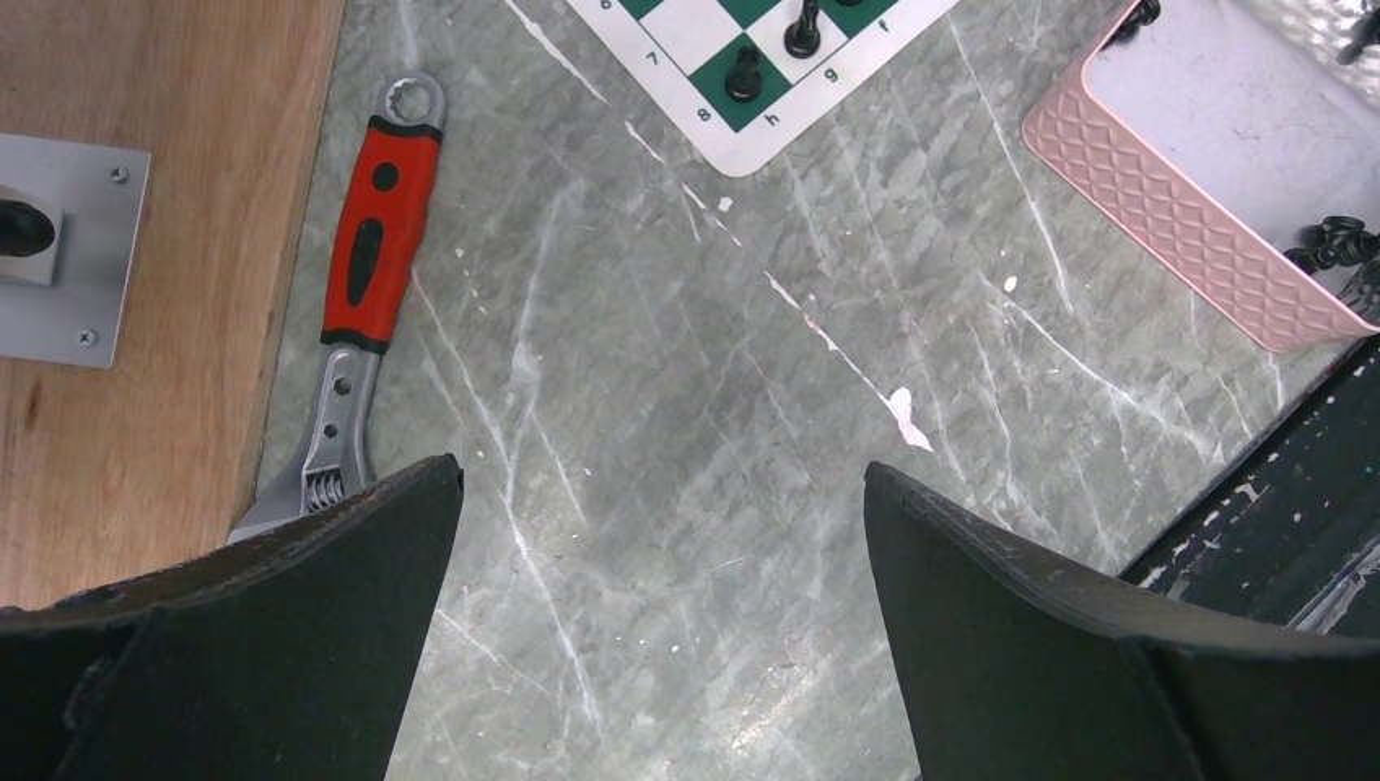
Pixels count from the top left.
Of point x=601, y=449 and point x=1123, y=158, point x=1123, y=158 is higher.
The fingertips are 0.178 m off the table.
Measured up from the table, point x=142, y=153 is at 0.016 m.
